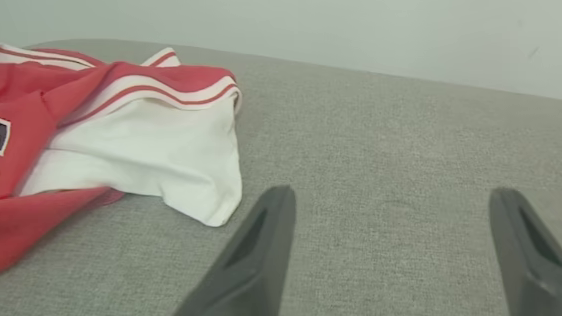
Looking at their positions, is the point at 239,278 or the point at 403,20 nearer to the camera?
the point at 239,278

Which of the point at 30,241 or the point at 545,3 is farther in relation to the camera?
the point at 545,3

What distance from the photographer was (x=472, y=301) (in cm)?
22.0

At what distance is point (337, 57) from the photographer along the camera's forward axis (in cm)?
66.7

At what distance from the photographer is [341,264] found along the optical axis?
0.24 metres

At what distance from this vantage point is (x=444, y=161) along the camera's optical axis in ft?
1.03

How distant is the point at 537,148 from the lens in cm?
34.0

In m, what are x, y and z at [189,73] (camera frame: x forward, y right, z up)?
(0.346, -0.060, 0.057)

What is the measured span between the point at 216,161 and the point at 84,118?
2.93 inches

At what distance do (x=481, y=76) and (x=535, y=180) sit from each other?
38.3cm

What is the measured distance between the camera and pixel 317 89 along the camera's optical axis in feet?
1.38

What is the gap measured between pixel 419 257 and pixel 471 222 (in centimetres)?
4.6

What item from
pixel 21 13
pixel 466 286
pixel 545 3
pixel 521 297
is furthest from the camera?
pixel 21 13

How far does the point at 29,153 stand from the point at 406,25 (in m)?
0.50

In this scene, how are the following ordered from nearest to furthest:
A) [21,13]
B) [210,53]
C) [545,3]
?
[210,53] → [545,3] → [21,13]

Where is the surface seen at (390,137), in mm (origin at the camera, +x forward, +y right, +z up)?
(342, 79, 15)

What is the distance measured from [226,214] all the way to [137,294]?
0.06 metres

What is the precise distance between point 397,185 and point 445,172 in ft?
0.13

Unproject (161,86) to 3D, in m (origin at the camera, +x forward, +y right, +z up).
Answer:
(0.315, -0.071, 0.043)

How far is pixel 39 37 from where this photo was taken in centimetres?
72.1

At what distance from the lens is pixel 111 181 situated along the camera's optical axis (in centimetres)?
27.2

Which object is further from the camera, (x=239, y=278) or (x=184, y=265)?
(x=184, y=265)

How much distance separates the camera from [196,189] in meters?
0.27
